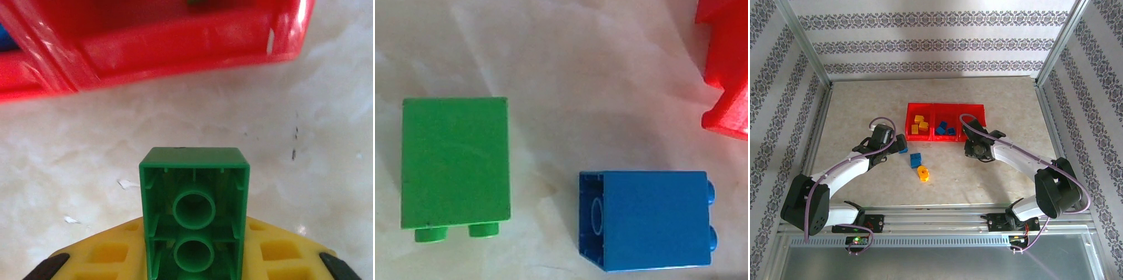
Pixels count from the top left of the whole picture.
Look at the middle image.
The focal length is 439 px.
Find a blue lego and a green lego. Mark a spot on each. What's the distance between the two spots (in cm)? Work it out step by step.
Blue lego: at (645, 218), depth ≈ 14.4 cm
Green lego: at (455, 164), depth ≈ 13.1 cm
Difference across the image ≈ 6.2 cm
Depth difference = 14.4 - 13.1 = 1.3 cm
Straight-line distance = √(difference across the image² + depth difference²) = √(6.2² + 1.3²) = 6.3 cm
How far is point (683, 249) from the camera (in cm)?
14.5
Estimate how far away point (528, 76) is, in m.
0.175
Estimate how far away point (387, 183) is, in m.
0.154
